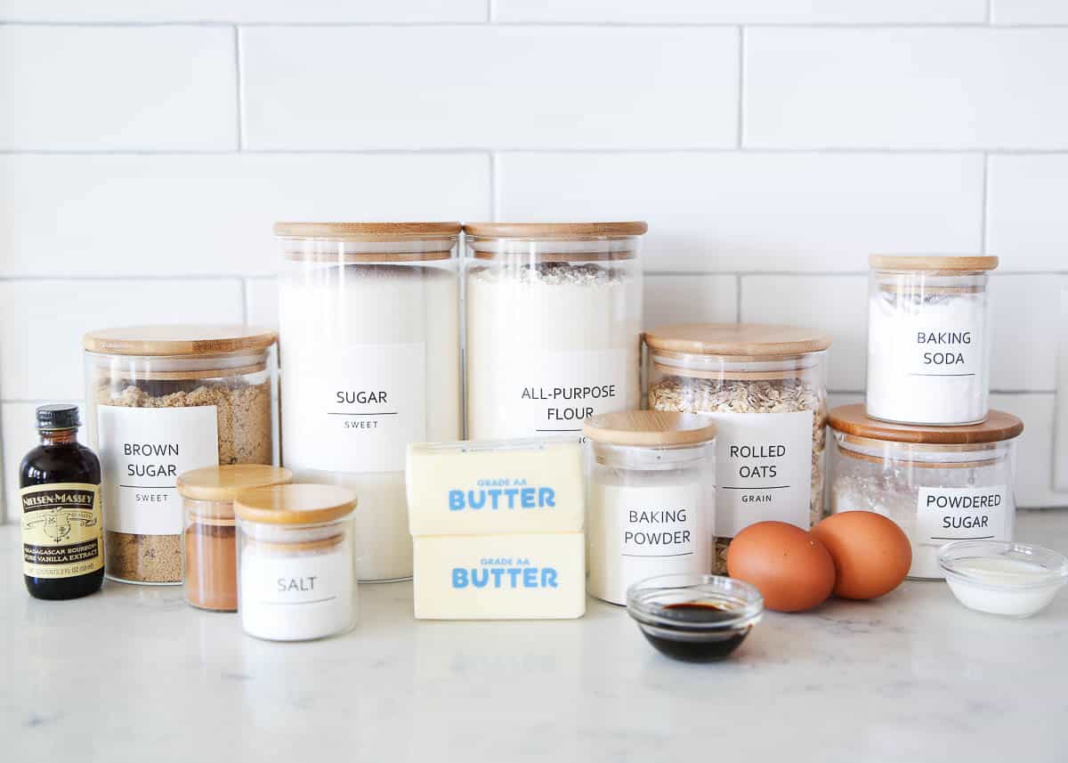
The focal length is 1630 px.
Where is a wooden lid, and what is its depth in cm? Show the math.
Location: (924, 435)
Opposite edges: (828, 420), (1022, 431)
Size in the image = √((1022 - 828)² + (431 - 420)²) = 194 px
Real size ≈ 10.4 cm
Depth = focal length × real size / size in the image = 1630 × 10.4 / 194 = 87.4 cm
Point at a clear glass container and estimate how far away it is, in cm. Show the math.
Location: (368, 363)
Opposite edges: (368, 225), (370, 578)
Size in the image = √((370 - 368)² + (578 - 225)²) = 353 px
Real size ≈ 18.5 cm
Depth = focal length × real size / size in the image = 1630 × 18.5 / 353 = 85.4 cm
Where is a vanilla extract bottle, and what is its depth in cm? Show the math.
Location: (60, 508)
Opposite edges: (59, 404), (63, 596)
Size in the image = √((63 - 59)² + (596 - 404)²) = 192 px
Real size ≈ 9.9 cm
Depth = focal length × real size / size in the image = 1630 × 9.9 / 192 = 84.0 cm
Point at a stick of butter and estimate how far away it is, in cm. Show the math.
Location: (495, 489)
Opposite edges: (407, 489), (582, 486)
Size in the image = √((582 - 407)² + (489 - 486)²) = 175 px
Real size ≈ 8.7 cm
Depth = focal length × real size / size in the image = 1630 × 8.7 / 175 = 81.0 cm
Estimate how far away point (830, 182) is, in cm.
97.7
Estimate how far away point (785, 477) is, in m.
0.865
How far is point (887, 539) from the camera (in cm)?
82.3
